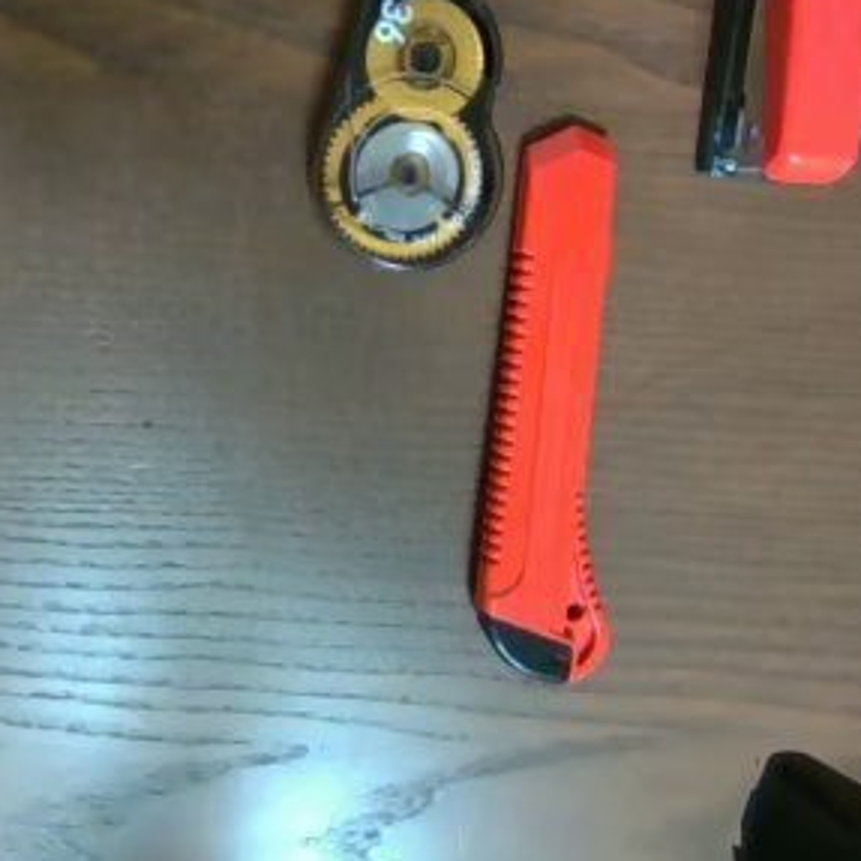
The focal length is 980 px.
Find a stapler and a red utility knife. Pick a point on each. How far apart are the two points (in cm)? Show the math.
Stapler: at (784, 88), depth ≈ 22.0 cm
Red utility knife: at (538, 601), depth ≈ 26.5 cm
Difference in the image plane ≈ 13.1 cm
Depth difference = 26.5 − 22.0 = 4.5 cm
Total distance = √(difference in the image plane² + depth difference²) = √(13.1² + 4.5²) = 13.9 cm
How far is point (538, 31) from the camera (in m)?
0.25
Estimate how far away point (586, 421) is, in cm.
26.0
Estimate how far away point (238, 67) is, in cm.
24.3
